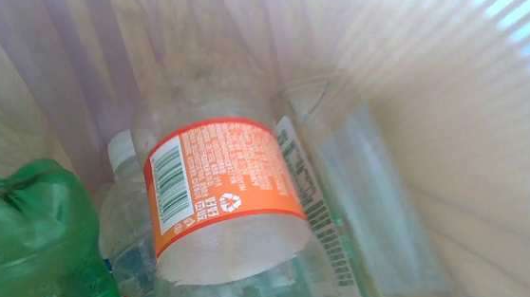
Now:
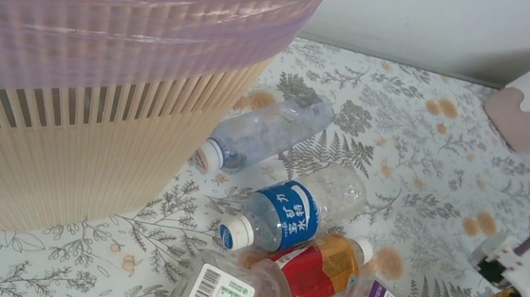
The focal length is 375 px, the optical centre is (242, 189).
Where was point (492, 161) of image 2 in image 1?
out of view
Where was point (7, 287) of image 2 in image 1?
out of view
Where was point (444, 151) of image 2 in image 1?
out of view
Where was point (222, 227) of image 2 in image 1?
out of view
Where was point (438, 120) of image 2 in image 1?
out of view
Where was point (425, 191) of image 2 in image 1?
out of view
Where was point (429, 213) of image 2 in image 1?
out of view
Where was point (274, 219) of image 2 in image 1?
out of view
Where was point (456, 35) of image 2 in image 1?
out of view
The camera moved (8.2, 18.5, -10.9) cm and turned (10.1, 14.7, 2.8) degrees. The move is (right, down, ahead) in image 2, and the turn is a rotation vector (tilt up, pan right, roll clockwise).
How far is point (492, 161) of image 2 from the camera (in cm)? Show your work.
Same point in image 1: out of view, so can't triangulate
Depth by eye: about 62.4 cm
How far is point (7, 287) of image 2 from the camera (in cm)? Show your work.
Same point in image 1: out of view, so can't triangulate
Depth by eye: about 29.5 cm
